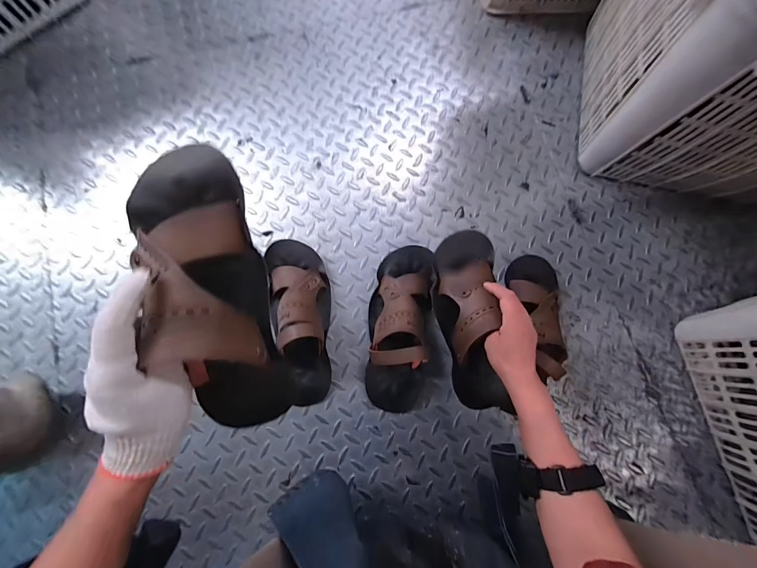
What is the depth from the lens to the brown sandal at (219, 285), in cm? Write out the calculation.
Edge pixels: (169, 150), (231, 427)
Actual size across the line of sight ~ 25.0 cm
Size in the image = sqrt((231 - 169)**2 + (427 - 150)**2) = 284 px
Focal length ~ 340 px
Distance from the camera = focal length * actual size / size in the image = 340 * 25.0 / 284 = 29.9 cm
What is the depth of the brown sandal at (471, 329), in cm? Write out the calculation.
Edge pixels: (458, 231), (481, 410)
Actual size across the line of sight ~ 26.2 cm
Size in the image = sqrt((481 - 458)**2 + (410 - 231)**2) = 180 px
Distance from the camera = focal length * actual size / size in the image = 340 * 26.2 / 180 = 49.5 cm
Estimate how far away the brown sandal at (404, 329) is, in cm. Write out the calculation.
Edge pixels: (406, 245), (393, 412)
Actual size across the line of sight ~ 29.3 cm
Size in the image = sqrt((406 - 393)**2 + (412 - 245)**2) = 168 px
Distance from the camera = focal length * actual size / size in the image = 340 * 29.3 / 168 = 59.3 cm
